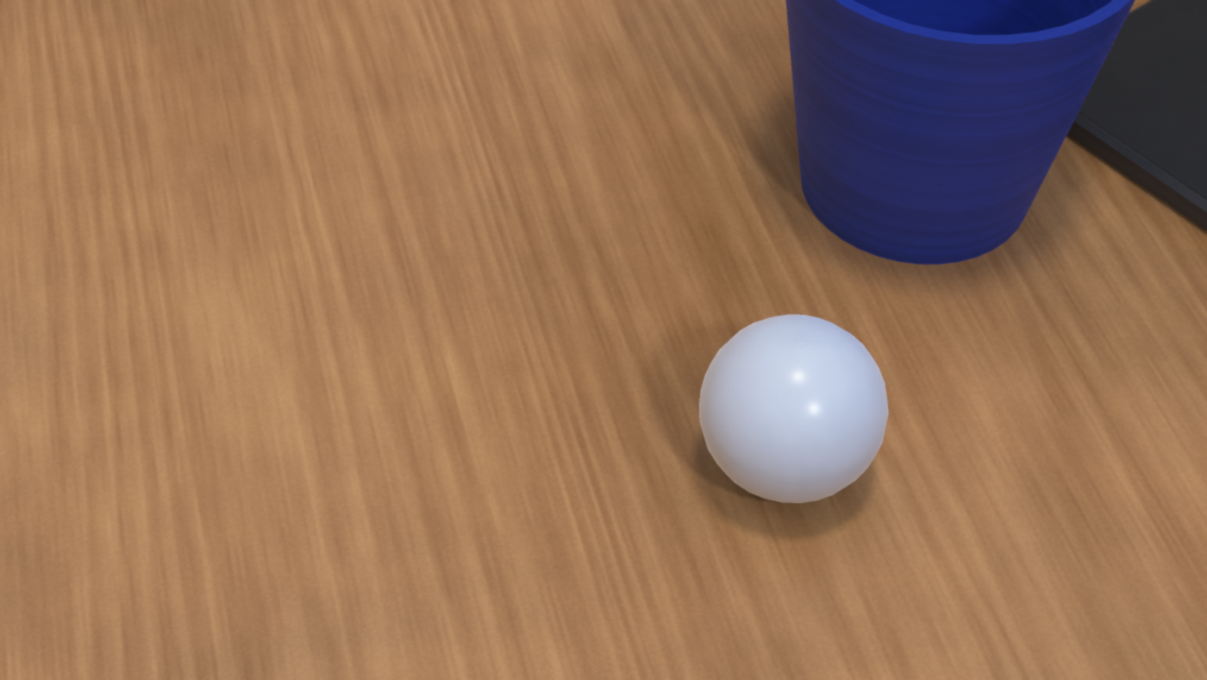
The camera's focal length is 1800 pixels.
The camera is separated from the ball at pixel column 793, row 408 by 36.2 cm.
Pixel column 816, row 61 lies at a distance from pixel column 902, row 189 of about 3.7 cm.
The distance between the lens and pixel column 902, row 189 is 41.8 cm.
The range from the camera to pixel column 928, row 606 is 37.2 cm.
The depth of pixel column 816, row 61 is 40.6 cm.
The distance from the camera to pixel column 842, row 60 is 39.6 cm.
